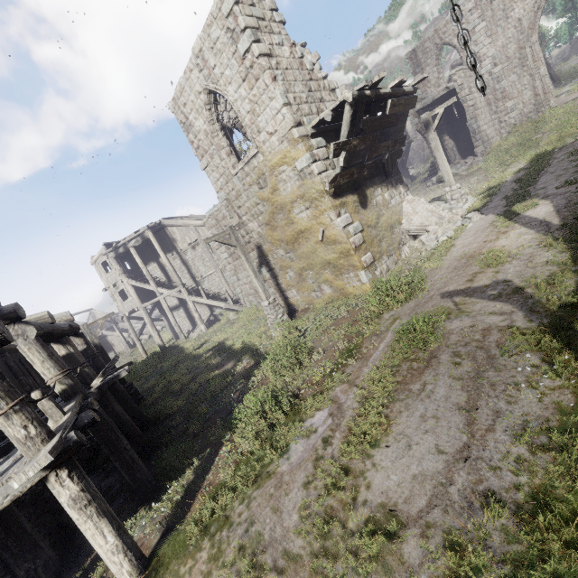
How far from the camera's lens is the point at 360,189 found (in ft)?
38.2

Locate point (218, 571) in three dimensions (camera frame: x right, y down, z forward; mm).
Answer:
(-987, 3929, 4023)

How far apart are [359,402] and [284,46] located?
11.9m

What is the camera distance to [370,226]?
11.6m

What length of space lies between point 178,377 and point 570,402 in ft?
49.4

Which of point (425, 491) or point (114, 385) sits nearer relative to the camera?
point (425, 491)

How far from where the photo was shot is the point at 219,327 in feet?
75.4

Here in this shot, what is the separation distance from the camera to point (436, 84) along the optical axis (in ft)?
85.7

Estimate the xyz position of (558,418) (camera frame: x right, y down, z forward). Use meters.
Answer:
(3.34, 1.61, 3.58)

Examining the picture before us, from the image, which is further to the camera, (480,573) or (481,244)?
(481,244)

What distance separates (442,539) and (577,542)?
114 centimetres

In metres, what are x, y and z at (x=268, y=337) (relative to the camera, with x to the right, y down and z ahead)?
(-0.99, 2.36, 14.14)

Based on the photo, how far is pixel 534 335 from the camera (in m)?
4.78

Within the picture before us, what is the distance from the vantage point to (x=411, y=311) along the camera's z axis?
7.84 meters

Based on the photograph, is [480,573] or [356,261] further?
[356,261]

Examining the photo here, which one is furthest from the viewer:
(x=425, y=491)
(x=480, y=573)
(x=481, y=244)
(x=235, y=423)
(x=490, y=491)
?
(x=481, y=244)

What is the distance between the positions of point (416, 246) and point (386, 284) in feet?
17.9

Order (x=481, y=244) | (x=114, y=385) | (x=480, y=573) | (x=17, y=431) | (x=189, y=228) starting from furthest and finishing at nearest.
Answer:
(x=189, y=228) > (x=114, y=385) > (x=481, y=244) > (x=17, y=431) > (x=480, y=573)

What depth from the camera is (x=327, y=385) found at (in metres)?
6.75

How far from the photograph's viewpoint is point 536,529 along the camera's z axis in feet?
9.24

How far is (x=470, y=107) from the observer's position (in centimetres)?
2172

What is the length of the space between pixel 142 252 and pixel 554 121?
32644 millimetres

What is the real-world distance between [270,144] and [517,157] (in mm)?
14834
